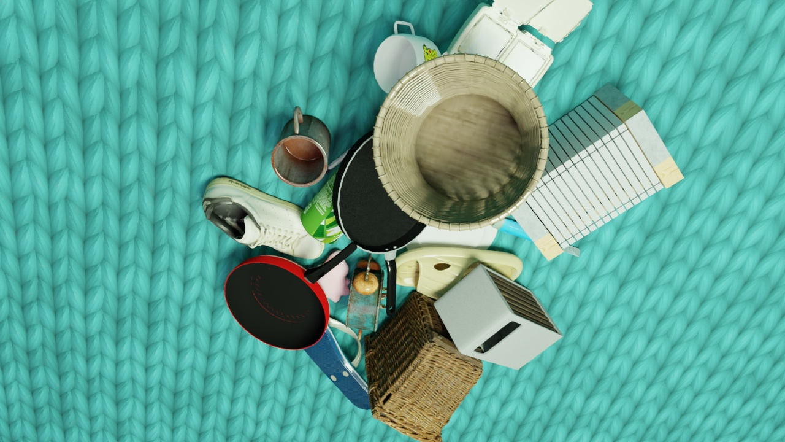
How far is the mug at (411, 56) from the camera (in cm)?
87.5
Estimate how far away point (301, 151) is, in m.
0.885
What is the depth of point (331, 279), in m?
1.080
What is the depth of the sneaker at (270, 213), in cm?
101.5
